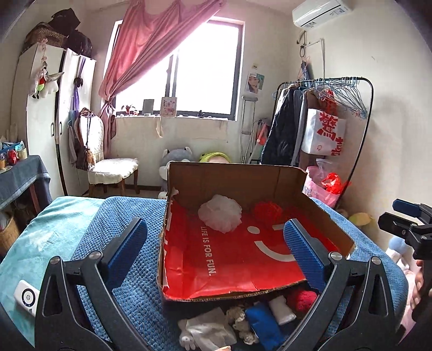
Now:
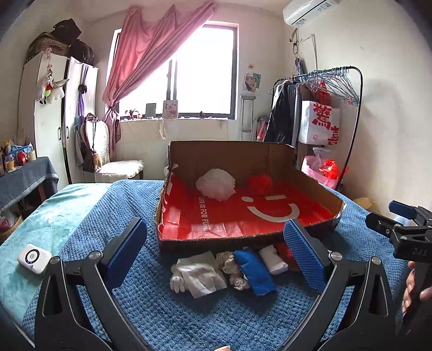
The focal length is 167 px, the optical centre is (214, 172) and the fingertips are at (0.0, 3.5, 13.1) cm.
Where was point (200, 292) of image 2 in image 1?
[212, 350]
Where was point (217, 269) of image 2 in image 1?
[227, 325]
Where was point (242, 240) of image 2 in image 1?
[253, 296]
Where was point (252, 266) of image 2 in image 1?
[263, 325]
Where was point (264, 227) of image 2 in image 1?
[274, 270]
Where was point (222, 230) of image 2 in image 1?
[229, 274]
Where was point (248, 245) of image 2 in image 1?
[259, 298]
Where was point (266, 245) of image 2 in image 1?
[276, 295]
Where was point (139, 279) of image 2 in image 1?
[146, 334]
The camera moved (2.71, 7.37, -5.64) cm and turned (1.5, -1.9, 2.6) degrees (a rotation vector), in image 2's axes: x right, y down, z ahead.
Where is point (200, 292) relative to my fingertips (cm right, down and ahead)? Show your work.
Same point in image 1: (212, 350)
Lens distortion: too large to triangulate
Depth ≈ 15.9 cm
Right of the camera ≈ -1.6 cm
Down from the camera ≈ 14.1 cm
From the fingertips = (right, down, depth) - fingertips = (-1.6, 14.1, 15.9) - (0.0, 3.5, 13.1) = (-1.6, 10.6, 2.8) cm
Between the fingers? no
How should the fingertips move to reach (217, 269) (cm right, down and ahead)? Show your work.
Same point in image 1: (227, 325)
Lens distortion: too large to triangulate
Depth ≈ 19.9 cm
Right of the camera ≈ 0.5 cm
Down from the camera ≈ 13.2 cm
From the fingertips = (right, down, depth) - fingertips = (0.5, 13.2, 19.9) - (0.0, 3.5, 13.1) = (0.5, 9.7, 6.8) cm
Between the fingers? no
